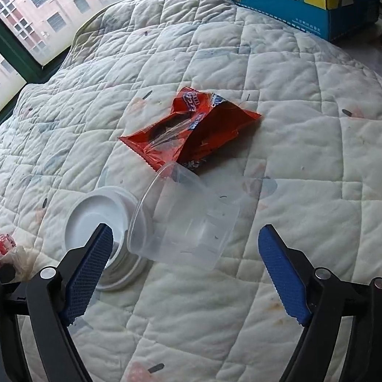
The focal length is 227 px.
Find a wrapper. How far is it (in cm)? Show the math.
Position in the image: (184, 132)
Endpoints: (146, 162), (226, 100)
Span in pixels = √((226 - 146)² + (162 - 100)²) = 101 px
True span ≈ 8.0 cm
Depth = focal length · true span / span in pixels = 227 · 8.0 / 101 = 18.0 cm
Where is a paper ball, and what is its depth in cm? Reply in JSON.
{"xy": [0, 251], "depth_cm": 17.1}
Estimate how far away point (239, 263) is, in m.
0.14
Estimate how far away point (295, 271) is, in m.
0.07
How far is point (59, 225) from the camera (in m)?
0.21
